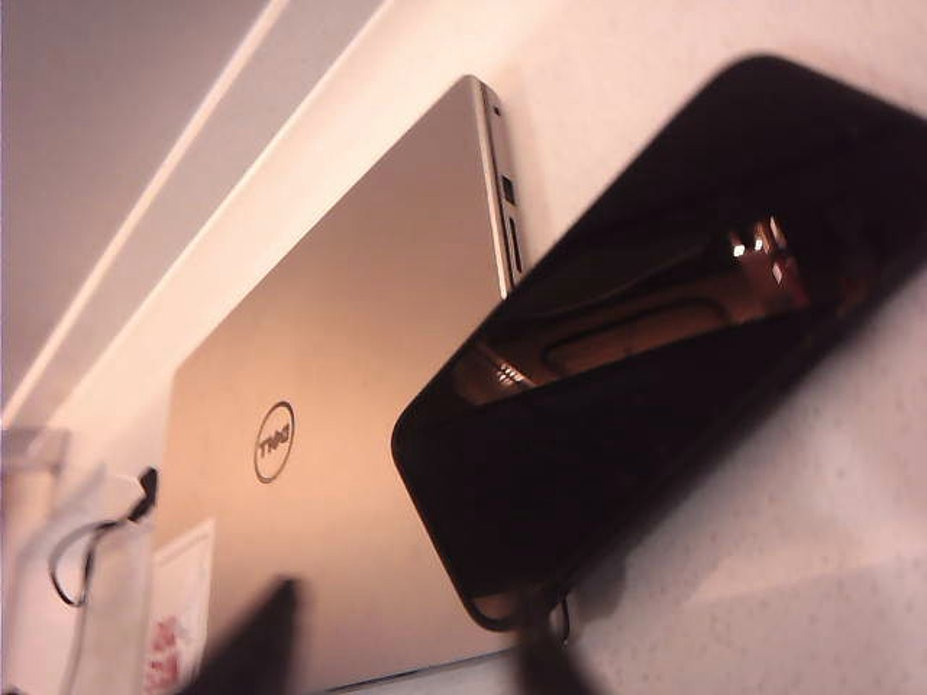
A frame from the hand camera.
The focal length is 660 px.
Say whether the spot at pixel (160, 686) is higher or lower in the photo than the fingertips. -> Lower
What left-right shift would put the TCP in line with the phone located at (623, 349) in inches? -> right: 1.9
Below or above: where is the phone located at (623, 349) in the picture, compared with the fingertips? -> Above
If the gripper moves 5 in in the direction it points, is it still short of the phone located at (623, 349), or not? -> No
